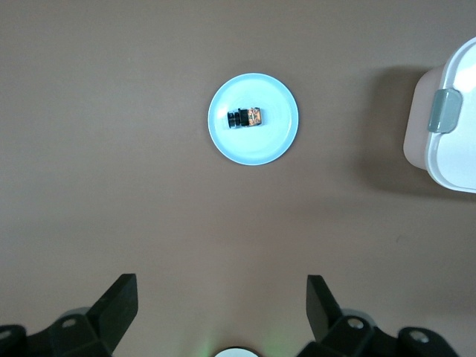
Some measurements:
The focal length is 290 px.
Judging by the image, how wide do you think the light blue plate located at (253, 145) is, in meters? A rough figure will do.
0.18 meters
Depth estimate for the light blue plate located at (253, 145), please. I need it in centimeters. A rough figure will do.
61 centimeters
